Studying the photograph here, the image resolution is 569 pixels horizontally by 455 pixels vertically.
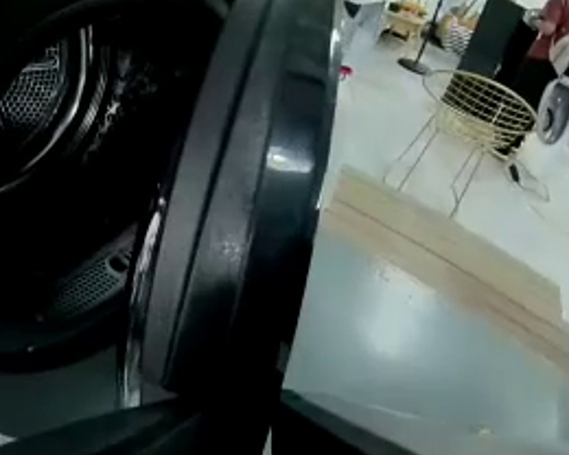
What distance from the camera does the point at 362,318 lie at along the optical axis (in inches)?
33.32

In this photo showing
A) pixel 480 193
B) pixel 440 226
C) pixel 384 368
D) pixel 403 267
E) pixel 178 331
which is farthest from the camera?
pixel 480 193

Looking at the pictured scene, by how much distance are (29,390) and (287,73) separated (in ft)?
1.37

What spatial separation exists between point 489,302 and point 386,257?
1.428 feet

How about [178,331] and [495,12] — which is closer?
[178,331]

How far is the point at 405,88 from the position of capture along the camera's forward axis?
9.702ft

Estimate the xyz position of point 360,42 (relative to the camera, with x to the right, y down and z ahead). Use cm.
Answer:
(37.4, -88.3, 147.4)

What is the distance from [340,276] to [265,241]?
0.86 m

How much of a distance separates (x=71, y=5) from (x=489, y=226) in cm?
204.4

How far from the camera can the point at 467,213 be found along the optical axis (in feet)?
5.81

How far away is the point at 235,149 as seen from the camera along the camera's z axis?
3.54 inches

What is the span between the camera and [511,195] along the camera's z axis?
2.04m

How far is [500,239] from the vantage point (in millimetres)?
1687

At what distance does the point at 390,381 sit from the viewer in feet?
2.42

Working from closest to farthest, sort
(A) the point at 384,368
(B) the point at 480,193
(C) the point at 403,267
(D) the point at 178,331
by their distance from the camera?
1. (D) the point at 178,331
2. (A) the point at 384,368
3. (C) the point at 403,267
4. (B) the point at 480,193

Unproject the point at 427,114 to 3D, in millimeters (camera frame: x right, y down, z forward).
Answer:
(1203, -937, 2627)

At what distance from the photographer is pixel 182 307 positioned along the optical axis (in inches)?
3.43

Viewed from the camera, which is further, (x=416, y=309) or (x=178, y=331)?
(x=416, y=309)

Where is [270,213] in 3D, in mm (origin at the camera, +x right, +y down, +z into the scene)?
(-4, -4, 89)

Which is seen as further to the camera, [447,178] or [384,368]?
[447,178]

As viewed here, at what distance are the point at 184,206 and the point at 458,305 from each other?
116.0 centimetres

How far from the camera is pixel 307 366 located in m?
0.72

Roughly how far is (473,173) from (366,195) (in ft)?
3.73
